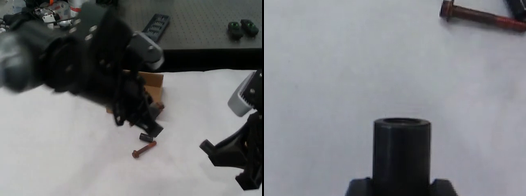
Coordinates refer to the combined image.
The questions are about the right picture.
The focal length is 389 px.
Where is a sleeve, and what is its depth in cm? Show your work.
Position in the image: (401, 145)
Endpoints: (371, 179), (429, 179)
Size in pixels = 429 - 371 = 58 px
Actual size ≈ 1.7 cm
Distance = focal length × actual size / size in pixels = 389 × 1.7 / 58 = 11.4 cm
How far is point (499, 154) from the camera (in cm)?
30.8
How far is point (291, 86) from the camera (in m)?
0.35
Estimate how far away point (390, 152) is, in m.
0.11
